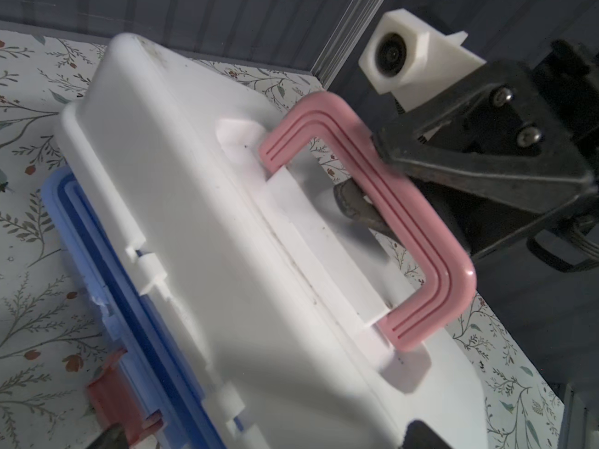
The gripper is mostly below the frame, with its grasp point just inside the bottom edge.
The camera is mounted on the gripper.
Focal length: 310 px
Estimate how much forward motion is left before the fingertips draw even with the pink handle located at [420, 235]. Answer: About 55 mm along the axis.
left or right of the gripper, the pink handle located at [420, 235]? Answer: From what I can see, right.
